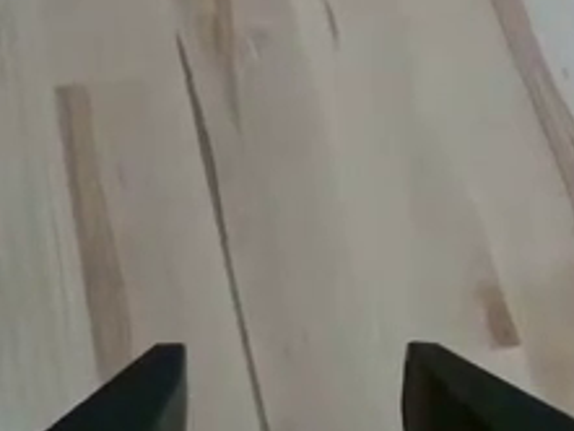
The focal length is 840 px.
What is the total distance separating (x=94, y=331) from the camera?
24.8 cm

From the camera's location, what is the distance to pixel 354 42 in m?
0.305

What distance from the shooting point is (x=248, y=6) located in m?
0.302

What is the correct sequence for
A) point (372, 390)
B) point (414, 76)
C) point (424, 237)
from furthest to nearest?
point (414, 76) → point (424, 237) → point (372, 390)

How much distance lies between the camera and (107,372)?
0.244m

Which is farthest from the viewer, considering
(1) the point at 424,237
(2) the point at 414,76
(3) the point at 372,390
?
(2) the point at 414,76

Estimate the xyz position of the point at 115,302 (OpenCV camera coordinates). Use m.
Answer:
(-0.052, 0.026, 0.253)

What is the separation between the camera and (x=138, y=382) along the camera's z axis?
0.090m

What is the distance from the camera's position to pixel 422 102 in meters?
0.300

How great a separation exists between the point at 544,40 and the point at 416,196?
85mm

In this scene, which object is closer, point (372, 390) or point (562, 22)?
point (372, 390)

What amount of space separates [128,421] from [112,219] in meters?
0.188

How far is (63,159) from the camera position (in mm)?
267

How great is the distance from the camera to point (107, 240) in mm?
260

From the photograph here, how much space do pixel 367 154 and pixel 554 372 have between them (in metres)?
0.092

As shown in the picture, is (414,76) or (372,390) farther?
(414,76)

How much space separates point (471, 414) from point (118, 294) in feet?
0.600

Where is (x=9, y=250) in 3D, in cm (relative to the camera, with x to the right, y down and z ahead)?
(-8.4, 1.1, 25.3)

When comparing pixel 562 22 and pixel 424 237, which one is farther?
pixel 562 22

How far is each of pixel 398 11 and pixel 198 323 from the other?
0.139 metres

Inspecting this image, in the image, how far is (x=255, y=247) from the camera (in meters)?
0.268

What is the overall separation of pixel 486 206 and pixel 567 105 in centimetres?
5.4

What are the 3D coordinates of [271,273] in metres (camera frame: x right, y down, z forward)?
(-0.005, 0.018, 0.265)
